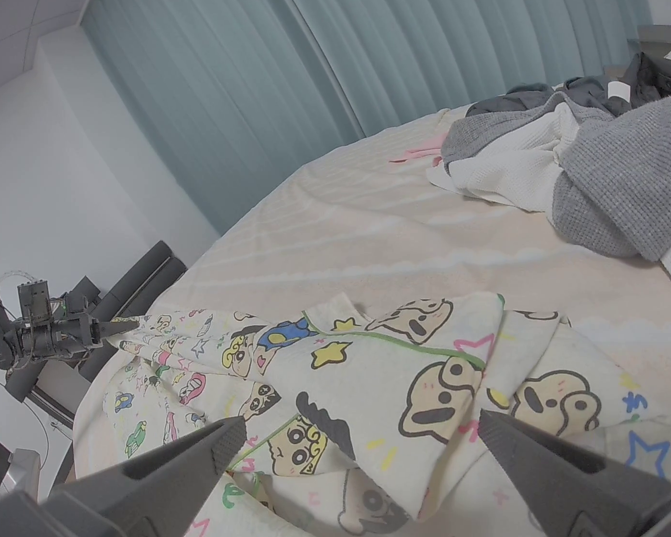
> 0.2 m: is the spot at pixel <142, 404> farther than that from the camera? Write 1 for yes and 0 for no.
1
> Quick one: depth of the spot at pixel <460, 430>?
Roughly 7.8 cm.
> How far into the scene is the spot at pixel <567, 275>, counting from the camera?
The depth is 12.2 cm.
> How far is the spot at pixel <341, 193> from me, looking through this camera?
I'd estimate 50.2 cm.
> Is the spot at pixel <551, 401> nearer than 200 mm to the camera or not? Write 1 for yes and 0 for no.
1
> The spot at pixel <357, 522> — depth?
It's roughly 8.1 cm from the lens.
